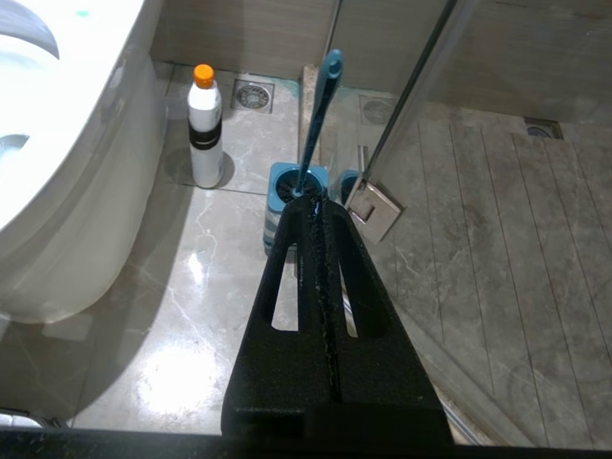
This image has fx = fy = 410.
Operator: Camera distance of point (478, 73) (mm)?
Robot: ~374mm
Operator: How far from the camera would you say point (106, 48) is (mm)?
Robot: ~463mm
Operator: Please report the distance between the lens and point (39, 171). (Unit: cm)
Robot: ~37.7cm
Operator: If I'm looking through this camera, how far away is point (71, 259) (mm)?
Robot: ~560mm
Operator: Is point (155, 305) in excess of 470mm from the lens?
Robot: yes
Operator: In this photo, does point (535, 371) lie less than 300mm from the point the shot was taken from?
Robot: no
